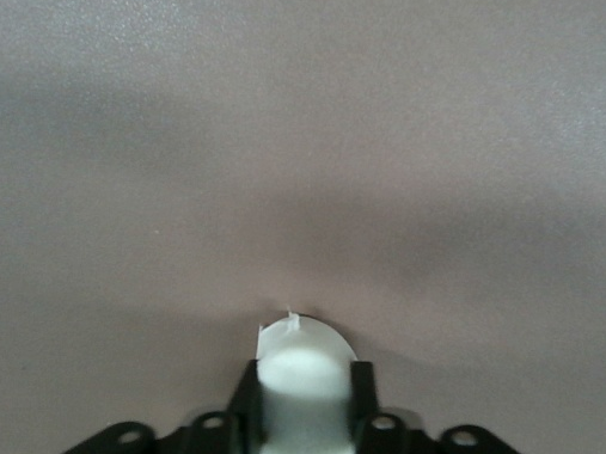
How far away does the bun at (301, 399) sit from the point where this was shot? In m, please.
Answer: It's roughly 0.137 m from the lens.
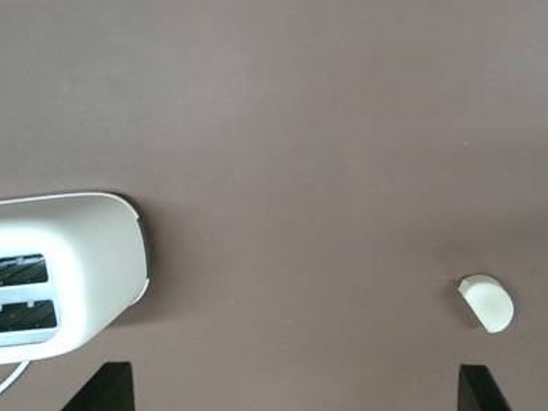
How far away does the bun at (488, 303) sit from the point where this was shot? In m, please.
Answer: It's roughly 0.584 m from the lens.
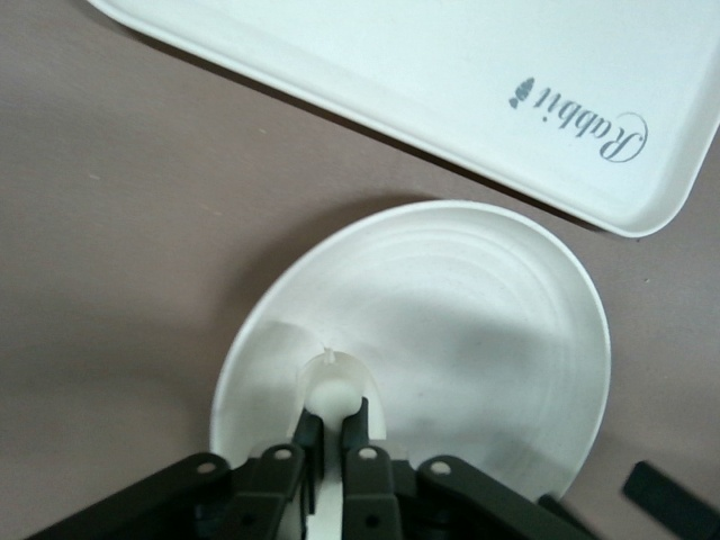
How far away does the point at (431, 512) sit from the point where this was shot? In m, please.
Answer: It's roughly 0.106 m from the lens.
